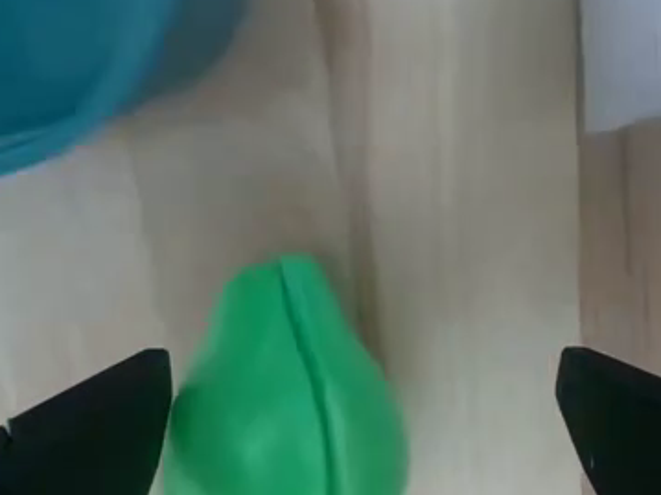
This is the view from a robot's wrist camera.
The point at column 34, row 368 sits 14.9 centimeters from the camera.
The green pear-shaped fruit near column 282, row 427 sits 10.5 centimeters from the camera.
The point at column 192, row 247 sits 13.4 centimeters from the camera.
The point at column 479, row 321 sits 12.8 centimeters from the camera.
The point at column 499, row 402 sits 13.2 centimeters from the camera.
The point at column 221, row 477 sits 10.4 centimeters from the camera.
